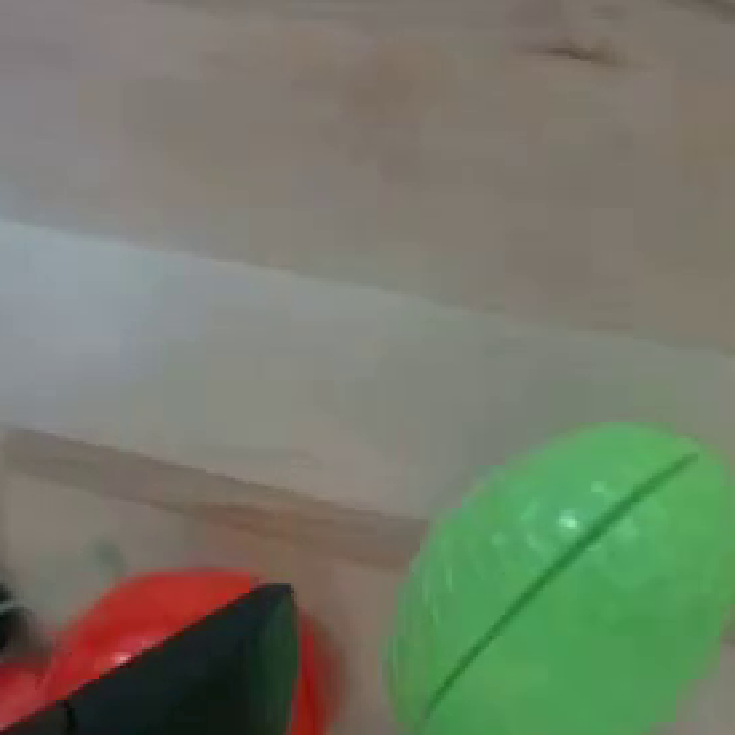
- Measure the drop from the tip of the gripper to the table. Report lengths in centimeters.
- 6 centimeters.
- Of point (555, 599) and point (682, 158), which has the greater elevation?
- Point (555, 599).
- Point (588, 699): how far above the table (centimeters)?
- 4 centimeters.
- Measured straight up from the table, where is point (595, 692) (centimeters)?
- 4 centimeters.
